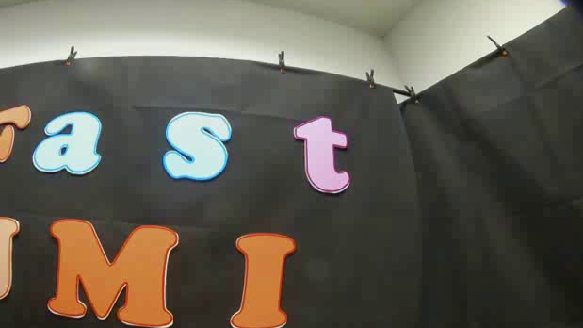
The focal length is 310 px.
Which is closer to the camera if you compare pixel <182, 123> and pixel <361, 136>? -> pixel <182, 123>
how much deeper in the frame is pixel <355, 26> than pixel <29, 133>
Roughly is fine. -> 233 centimetres
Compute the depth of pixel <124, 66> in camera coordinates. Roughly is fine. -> 95 centimetres
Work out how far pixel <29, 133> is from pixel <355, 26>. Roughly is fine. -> 326 centimetres
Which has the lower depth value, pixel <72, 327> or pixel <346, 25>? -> pixel <72, 327>
